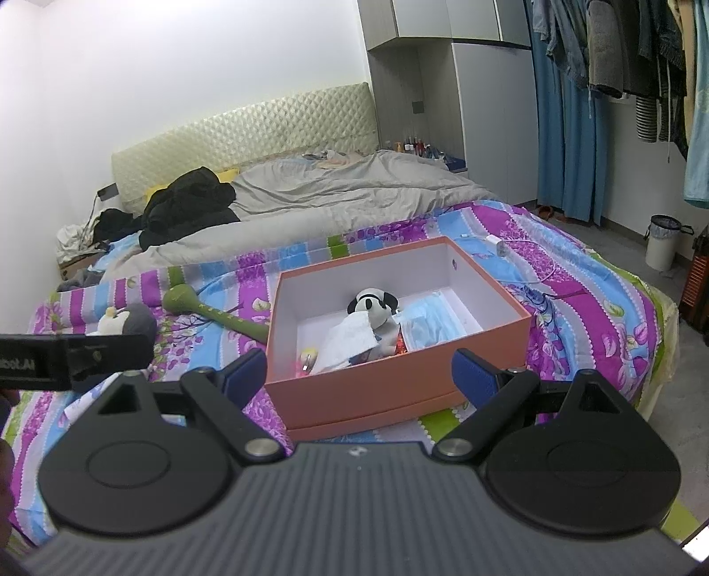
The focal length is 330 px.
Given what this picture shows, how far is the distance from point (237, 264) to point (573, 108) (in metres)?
2.20

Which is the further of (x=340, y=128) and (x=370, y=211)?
(x=340, y=128)

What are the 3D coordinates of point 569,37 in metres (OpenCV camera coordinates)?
(0.883, -1.002, 0.884)

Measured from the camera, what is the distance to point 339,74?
1.96 m

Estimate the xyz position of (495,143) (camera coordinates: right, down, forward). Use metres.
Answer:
(0.924, -0.902, 1.971)

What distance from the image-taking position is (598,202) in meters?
1.80

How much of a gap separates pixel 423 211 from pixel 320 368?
66.8cm

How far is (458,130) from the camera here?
1916mm

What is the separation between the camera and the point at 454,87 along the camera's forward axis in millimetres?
1765

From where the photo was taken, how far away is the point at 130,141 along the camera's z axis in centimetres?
170.0

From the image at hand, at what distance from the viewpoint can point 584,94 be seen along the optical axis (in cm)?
150.4

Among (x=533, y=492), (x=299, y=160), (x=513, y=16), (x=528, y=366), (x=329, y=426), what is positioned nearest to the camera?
(x=533, y=492)

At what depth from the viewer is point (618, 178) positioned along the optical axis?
166.5cm

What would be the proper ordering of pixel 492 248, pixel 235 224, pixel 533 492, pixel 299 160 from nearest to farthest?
pixel 533 492 → pixel 492 248 → pixel 235 224 → pixel 299 160

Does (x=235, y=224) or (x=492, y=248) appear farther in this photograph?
(x=235, y=224)

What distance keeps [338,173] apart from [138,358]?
4.003ft

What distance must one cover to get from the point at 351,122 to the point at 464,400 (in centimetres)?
202.6

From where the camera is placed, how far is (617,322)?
17.61 inches

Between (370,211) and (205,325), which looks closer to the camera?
(205,325)

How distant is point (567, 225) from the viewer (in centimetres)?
200.9

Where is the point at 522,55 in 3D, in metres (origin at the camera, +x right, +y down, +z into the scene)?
(1.154, -1.556, 1.721)

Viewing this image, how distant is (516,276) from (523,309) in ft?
1.00

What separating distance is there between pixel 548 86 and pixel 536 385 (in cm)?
256.8
